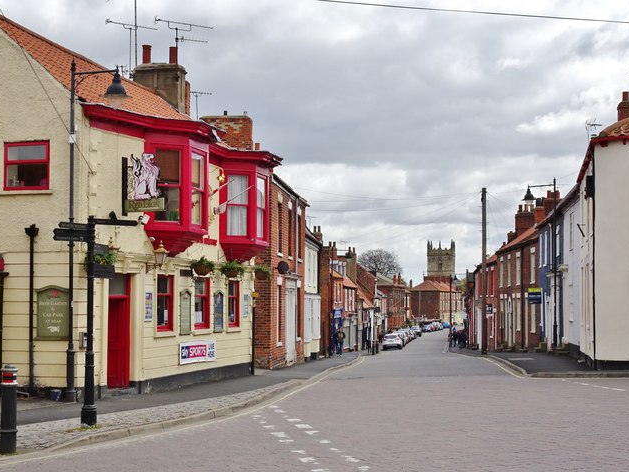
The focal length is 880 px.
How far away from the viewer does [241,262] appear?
89.1ft

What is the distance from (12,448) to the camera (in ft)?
38.4

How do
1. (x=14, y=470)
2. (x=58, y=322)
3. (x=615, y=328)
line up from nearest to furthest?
(x=14, y=470) → (x=58, y=322) → (x=615, y=328)

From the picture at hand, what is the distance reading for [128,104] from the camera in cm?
2210

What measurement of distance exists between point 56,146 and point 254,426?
821 cm

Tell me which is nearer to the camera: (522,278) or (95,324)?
(95,324)

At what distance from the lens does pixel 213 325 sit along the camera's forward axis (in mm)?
25557

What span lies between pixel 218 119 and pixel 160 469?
22.4 metres

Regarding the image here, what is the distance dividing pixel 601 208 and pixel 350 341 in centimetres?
4871

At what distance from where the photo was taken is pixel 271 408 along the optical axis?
1853 cm

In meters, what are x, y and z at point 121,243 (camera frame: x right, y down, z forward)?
(-4.45, 0.17, 20.34)

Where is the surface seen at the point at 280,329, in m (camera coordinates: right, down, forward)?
(-1.35, 3.70, 34.87)

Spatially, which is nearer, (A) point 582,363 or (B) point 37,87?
(B) point 37,87

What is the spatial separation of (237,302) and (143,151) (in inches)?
316

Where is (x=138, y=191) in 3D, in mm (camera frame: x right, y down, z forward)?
(-3993, -1010, 19993)

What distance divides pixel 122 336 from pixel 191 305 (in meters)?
3.38

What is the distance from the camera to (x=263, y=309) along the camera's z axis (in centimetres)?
3197

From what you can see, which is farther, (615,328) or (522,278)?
(522,278)

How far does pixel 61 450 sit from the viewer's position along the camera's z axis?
12.3 metres

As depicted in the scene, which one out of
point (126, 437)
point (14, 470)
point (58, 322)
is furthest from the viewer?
point (58, 322)

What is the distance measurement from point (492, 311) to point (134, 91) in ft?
136

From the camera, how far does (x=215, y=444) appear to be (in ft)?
42.2

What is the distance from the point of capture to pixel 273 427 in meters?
14.9
